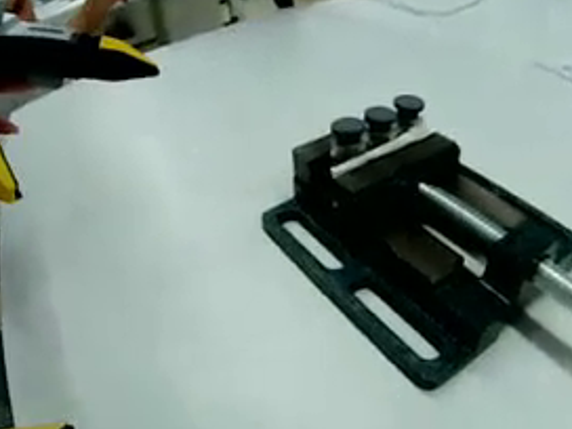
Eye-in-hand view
Operator: Taking 0.27 m as the threshold, is the vise at (434,236) beyond it from the camera?
Robot: no
Operator: Kindly provide the distance between pixel (499,133) and the vise at (434,236). [meters] Round it.
Robot: 0.17 m
Operator: Work out how far pixel (560,312) is from pixel (459,284). [meters] Round it.
Robot: 0.06 m
Operator: Estimate the depth separation of pixel (101,232) relative to pixel (545,266). [meters] Round it.
Robot: 0.13 m
